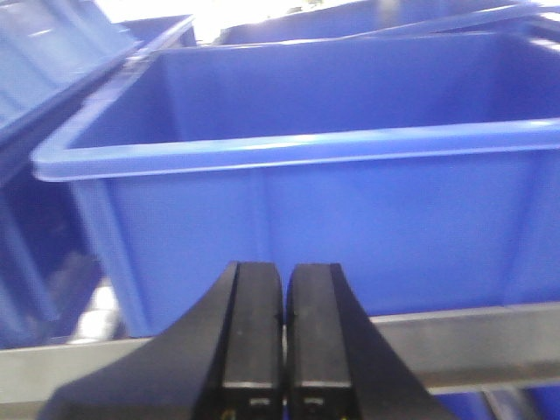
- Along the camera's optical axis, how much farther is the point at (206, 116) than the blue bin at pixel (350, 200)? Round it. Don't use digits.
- thirty-two centimetres
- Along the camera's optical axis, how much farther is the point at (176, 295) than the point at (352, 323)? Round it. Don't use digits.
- twenty-four centimetres
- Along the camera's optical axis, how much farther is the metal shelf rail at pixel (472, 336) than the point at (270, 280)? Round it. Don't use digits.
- twenty-four centimetres
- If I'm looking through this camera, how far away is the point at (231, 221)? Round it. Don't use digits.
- thirty centimetres
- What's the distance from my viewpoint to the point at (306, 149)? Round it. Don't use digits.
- twenty-seven centimetres
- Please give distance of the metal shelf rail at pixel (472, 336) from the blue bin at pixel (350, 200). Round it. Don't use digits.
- seventeen centimetres
